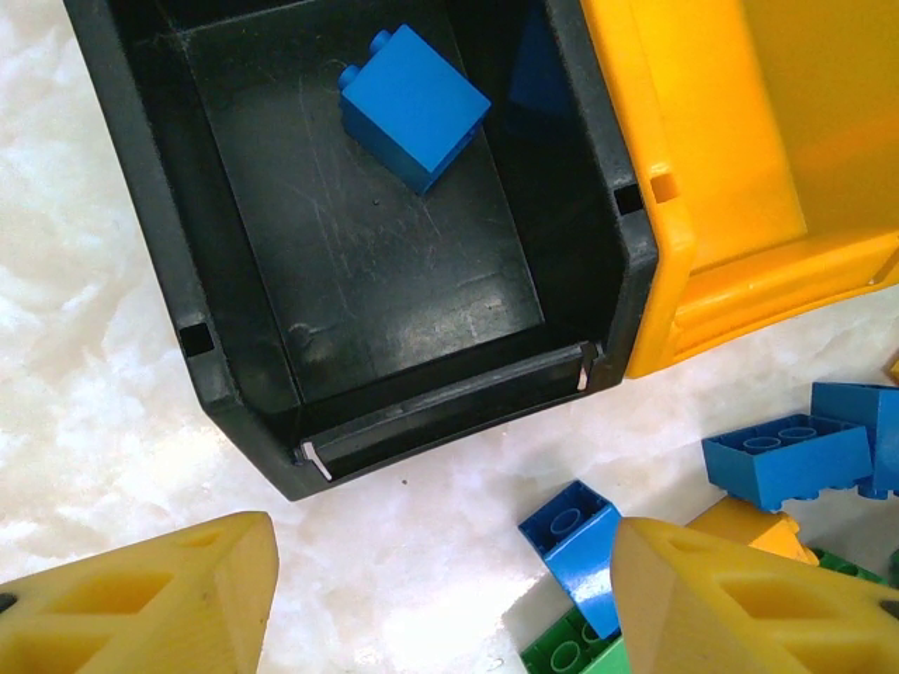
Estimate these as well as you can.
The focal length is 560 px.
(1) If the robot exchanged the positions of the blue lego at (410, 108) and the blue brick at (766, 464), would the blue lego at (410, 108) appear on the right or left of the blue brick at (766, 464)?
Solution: right
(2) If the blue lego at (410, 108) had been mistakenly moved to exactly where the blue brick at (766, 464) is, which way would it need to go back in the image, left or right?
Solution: left
